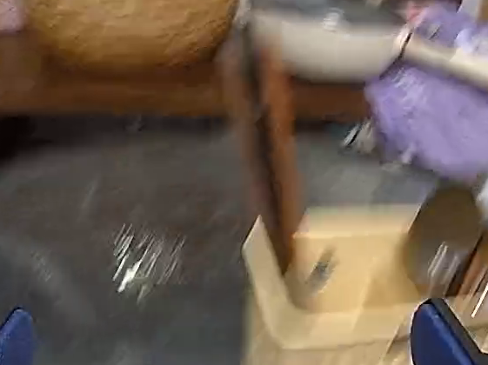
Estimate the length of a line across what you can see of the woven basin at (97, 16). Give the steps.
Actual span: about 34.9 cm
Edge pixels: (28, 17), (234, 17)
Apparent span = 234 - 28 = 206 px
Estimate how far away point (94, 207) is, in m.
0.524
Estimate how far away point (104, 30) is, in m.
0.785
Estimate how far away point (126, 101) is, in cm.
79.9
